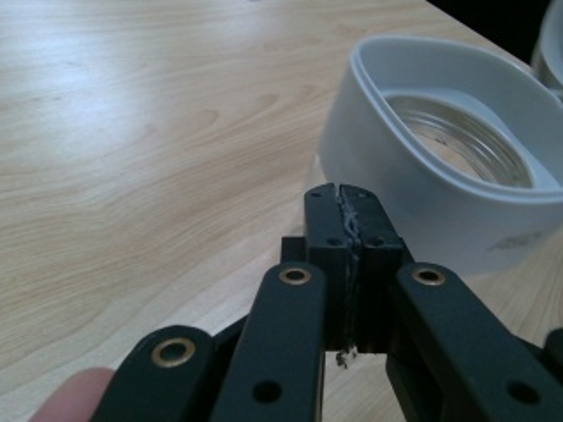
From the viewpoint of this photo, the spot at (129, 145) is 21 centimeters away.
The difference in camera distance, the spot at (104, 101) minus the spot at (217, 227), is 4 centimeters.
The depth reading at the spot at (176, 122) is 23 centimeters.
